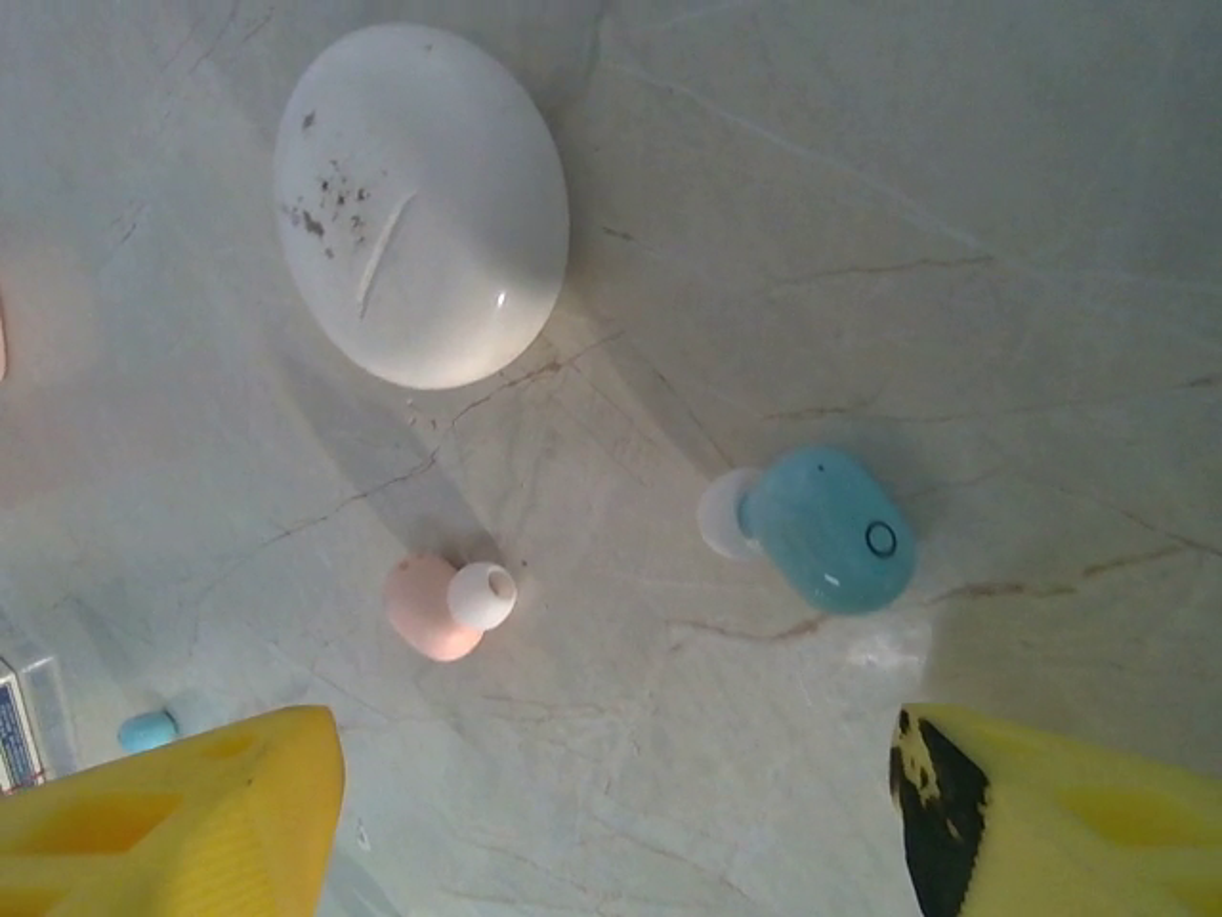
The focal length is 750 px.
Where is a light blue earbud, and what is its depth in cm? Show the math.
Pixel: (821, 530)
Edge pixels: (784, 576), (852, 459)
Apparent span = √((852 - 784)² + (576 - 459)²) = 135 px
True span ≈ 1.6 cm
Distance = focal length × true span / apparent span = 750 × 1.6 / 135 = 8.9 cm
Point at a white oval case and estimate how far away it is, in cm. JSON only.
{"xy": [422, 201], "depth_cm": 9.5}
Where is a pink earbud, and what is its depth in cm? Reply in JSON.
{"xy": [443, 606], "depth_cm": 13.8}
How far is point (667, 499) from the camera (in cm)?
11.3
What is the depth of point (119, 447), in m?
0.217
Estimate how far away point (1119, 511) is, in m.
0.080
